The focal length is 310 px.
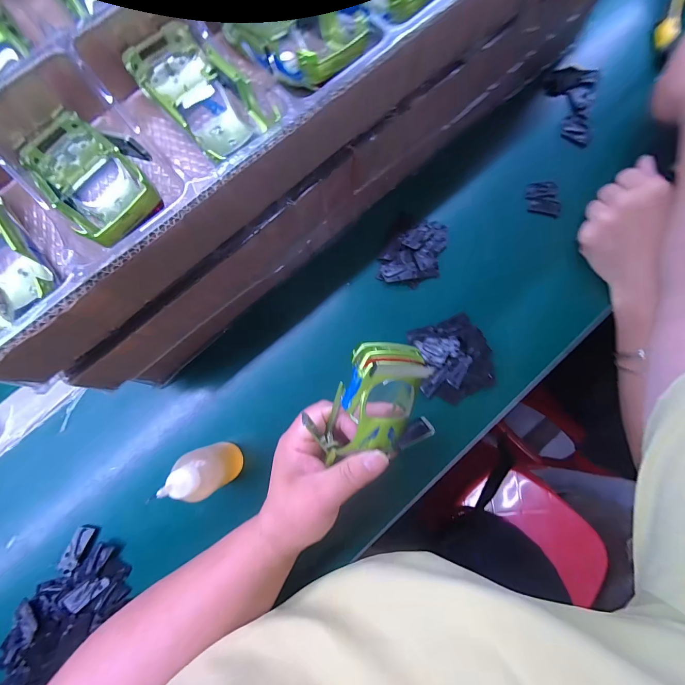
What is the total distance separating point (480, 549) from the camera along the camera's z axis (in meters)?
0.510

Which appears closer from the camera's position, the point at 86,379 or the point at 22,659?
the point at 86,379

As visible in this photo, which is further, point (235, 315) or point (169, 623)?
point (235, 315)

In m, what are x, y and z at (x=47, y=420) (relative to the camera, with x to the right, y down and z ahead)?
(-0.291, 0.077, 0.309)

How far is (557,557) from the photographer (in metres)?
0.532

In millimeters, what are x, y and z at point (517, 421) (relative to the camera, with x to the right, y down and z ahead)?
(553, 249, 994)

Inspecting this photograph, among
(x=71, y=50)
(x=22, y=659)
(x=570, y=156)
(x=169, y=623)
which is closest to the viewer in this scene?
(x=71, y=50)

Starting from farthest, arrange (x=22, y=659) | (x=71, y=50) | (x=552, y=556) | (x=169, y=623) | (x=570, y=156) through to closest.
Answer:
(x=552, y=556) > (x=570, y=156) > (x=22, y=659) > (x=169, y=623) > (x=71, y=50)

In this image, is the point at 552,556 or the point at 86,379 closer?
the point at 86,379

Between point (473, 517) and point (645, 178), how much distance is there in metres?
0.515

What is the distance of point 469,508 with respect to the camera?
1.776 ft

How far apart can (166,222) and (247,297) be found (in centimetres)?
13.7

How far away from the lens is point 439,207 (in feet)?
1.164

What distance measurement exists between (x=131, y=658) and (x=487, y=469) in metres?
0.561

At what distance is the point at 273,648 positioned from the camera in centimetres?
21.5

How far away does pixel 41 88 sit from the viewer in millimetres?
218

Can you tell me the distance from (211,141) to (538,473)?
3.430ft

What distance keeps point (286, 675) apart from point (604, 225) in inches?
17.50

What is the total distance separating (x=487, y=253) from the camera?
343 mm

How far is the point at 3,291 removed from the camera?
0.222 meters

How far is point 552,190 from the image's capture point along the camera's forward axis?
0.348 m

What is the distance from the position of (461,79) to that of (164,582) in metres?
0.496

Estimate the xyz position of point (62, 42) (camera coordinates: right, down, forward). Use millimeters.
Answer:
(-183, -196, 205)
